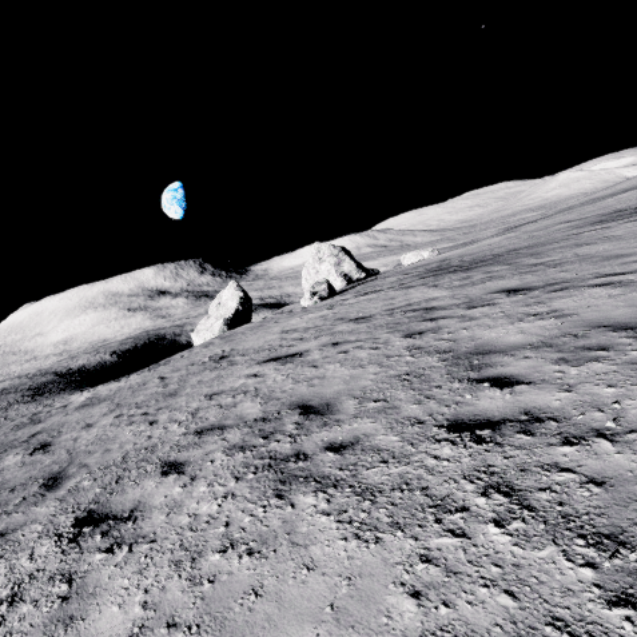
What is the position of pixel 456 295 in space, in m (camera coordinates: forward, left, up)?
(11.07, -3.50, 0.61)

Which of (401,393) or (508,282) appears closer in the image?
(401,393)

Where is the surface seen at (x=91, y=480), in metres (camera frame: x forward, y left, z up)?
(6.06, 3.17, -2.23)

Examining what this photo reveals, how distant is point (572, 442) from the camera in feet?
11.7

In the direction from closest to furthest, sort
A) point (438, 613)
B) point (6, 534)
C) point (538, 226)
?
point (438, 613)
point (6, 534)
point (538, 226)

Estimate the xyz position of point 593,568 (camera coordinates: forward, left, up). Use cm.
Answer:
(250, -148, -134)

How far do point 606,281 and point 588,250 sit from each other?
14.9ft

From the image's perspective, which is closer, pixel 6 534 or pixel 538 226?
pixel 6 534

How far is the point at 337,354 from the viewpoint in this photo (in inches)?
341

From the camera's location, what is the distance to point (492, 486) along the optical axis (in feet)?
11.0

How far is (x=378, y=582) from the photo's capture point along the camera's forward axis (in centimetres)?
279

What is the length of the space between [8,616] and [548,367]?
5.62m

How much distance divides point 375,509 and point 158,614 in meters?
1.69

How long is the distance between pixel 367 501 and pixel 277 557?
2.67 feet

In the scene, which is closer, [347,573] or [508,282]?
[347,573]

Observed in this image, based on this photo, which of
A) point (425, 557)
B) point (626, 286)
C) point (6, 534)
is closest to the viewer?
point (425, 557)

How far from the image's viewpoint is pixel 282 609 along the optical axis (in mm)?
2814

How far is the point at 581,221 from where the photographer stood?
68.0 ft

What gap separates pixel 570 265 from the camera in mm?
10327

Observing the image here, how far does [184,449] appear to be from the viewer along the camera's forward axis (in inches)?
241

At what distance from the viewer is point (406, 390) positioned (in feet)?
18.4

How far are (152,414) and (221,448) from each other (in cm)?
382

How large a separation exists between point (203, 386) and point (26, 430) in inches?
271
